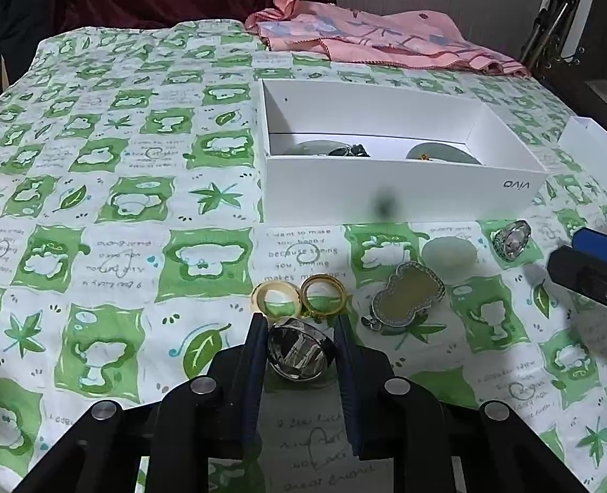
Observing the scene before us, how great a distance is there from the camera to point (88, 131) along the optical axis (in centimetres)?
22.6

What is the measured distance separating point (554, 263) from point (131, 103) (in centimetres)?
34.1

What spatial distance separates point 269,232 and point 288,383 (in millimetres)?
81

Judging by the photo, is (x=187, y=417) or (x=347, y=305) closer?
(x=187, y=417)

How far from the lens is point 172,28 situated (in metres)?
0.422

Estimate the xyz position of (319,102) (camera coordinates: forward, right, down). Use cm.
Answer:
(22.0, 1.1, -10.2)

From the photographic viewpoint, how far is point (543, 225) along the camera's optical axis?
20.3cm

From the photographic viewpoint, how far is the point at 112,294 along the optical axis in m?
0.136

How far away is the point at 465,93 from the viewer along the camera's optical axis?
355mm

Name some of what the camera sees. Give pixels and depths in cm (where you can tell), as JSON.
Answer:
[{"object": "silver-framed pendant", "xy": [408, 297], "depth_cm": 15.2}, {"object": "wide silver ring", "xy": [300, 352]}, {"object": "pink cloth", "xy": [376, 39]}]

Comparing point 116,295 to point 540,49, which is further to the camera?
point 540,49

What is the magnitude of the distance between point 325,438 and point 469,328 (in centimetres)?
8.7

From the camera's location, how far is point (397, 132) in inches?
9.69

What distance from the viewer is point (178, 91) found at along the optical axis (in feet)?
0.904

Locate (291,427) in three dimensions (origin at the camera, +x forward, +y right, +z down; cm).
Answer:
(11.1, -0.5, 6.7)

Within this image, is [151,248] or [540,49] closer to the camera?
[151,248]

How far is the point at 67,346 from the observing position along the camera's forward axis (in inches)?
4.55

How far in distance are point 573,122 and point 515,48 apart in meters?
0.684
